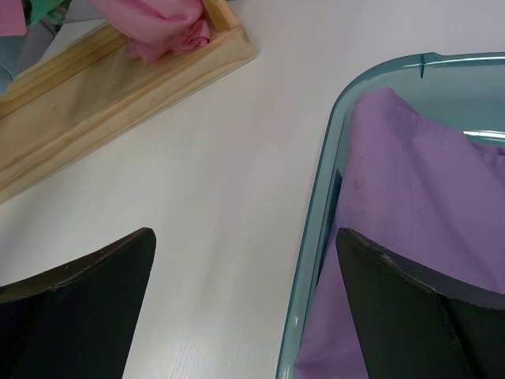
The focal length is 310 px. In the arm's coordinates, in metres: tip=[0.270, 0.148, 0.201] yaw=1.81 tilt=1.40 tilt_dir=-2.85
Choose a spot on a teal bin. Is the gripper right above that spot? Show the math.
Teal bin: pixel (456, 91)
Spot straight below the gripper: (290, 283)
Gap right in the picture ≈ 0.166 m
Gap up in the picture ≈ 0.164 m
Picture right, in the arm's axes = (cos(yaw), sin(yaw)) = (cos(1.81), sin(1.81)) = (-0.237, 0.972)
Picture up, in the arm's axes = (-sin(yaw), cos(yaw)) = (-0.972, -0.237)
Move = gap right * picture right + gap up * picture up = 0.166 * (-0.237, 0.972) + 0.164 * (-0.972, -0.237) = (-0.199, 0.122) m
New position = tip + move = (0.270, 0.148) + (-0.199, 0.122) = (0.071, 0.270) m
Distance to move = sqrt((-0.199)^2 + 0.122^2) = 0.233 m
Lined up (within 0.02 m)? 0.233 >= 0.02, so no
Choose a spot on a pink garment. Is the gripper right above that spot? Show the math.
Pink garment: pixel (160, 27)
Spot straight below the gripper: (290, 283)
Gap right in the picture ≈ -0.147 m
Gap up in the picture ≈ 0.339 m
Picture right, in the arm's axes = (cos(yaw), sin(yaw)) = (cos(1.81), sin(1.81)) = (-0.237, 0.972)
Picture up, in the arm's axes = (-sin(yaw), cos(yaw)) = (-0.972, -0.237)
Move = gap right * picture right + gap up * picture up = -0.147 * (-0.237, 0.972) + 0.339 * (-0.972, -0.237) = (-0.295, -0.223) m
New position = tip + move = (0.270, 0.148) + (-0.295, -0.223) = (-0.025, -0.075) m
Distance to move = sqrt((-0.295)^2 + (-0.223)^2) = 0.370 m
Lined up (within 0.02 m)? 0.370 >= 0.02, so no
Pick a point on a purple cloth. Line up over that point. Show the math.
Purple cloth: pixel (423, 189)
Spot straight below the gripper: (290, 283)
Gap right in the picture ≈ 0.107 m
Gap up in the picture ≈ 0.059 m
Picture right, in the arm's axes = (cos(yaw), sin(yaw)) = (cos(1.81), sin(1.81)) = (-0.237, 0.972)
Picture up, in the arm's axes = (-sin(yaw), cos(yaw)) = (-0.972, -0.237)
Move = gap right * picture right + gap up * picture up = 0.107 * (-0.237, 0.972) + 0.059 * (-0.972, -0.237) = (-0.083, 0.090) m
New position = tip + move = (0.270, 0.148) + (-0.083, 0.090) = (0.187, 0.238) m
Distance to move = sqrt((-0.083)^2 + 0.090^2) = 0.122 m
Lined up to begin with (within 0.02 m)? 0.122 >= 0.02, so no
